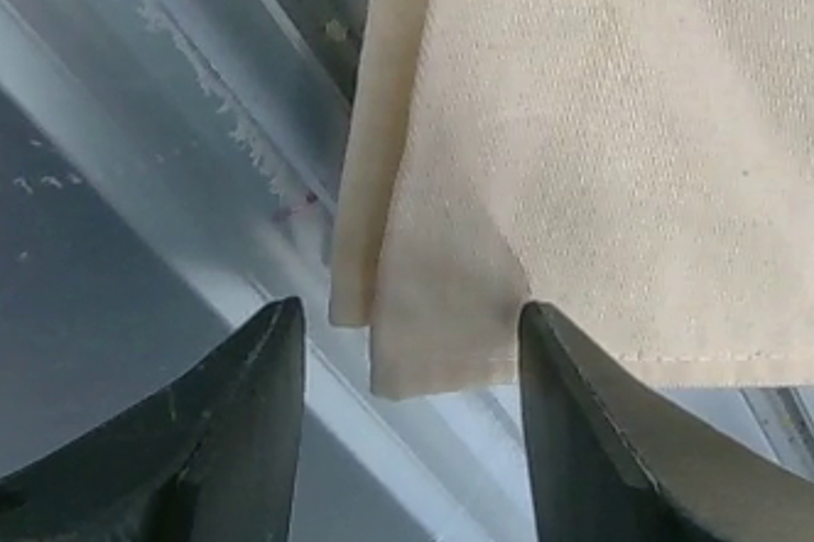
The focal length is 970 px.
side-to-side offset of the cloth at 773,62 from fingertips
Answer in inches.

Looks like 2.2 inches right.

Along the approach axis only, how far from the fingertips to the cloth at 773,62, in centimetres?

Roughly 2.8 centimetres ahead of the tips.

